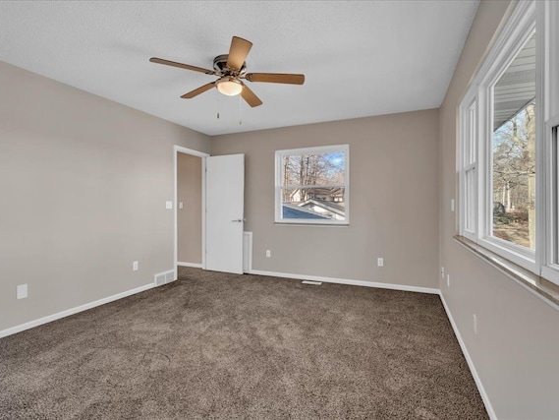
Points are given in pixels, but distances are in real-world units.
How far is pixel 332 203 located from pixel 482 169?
2523mm

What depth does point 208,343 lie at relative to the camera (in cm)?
247

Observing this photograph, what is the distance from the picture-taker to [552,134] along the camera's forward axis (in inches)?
41.6

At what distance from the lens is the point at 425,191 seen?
396cm

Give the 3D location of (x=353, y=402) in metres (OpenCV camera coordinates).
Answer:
(0.44, 1.15, 1.73)

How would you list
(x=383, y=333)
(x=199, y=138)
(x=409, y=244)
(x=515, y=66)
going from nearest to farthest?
1. (x=515, y=66)
2. (x=383, y=333)
3. (x=409, y=244)
4. (x=199, y=138)

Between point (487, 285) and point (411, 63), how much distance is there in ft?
6.61

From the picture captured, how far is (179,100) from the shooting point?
3.57 meters

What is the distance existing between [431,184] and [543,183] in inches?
119

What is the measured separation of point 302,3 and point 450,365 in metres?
2.71

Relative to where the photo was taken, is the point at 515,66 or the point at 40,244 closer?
the point at 515,66

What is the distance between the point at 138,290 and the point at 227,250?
158 cm

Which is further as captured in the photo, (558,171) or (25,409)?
(25,409)

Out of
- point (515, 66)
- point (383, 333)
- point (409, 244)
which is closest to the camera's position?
point (515, 66)

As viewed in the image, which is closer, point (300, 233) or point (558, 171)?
point (558, 171)

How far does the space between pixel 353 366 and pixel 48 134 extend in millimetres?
3559

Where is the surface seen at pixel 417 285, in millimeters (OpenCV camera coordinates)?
(1888, 1040, 4010)

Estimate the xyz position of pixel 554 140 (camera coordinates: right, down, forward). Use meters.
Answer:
(0.98, -0.25, 1.05)

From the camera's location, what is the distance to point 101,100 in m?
3.44

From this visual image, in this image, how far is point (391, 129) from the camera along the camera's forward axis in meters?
4.13

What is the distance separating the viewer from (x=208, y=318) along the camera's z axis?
3.04 meters

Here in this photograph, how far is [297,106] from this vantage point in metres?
3.79

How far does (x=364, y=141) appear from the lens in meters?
4.27
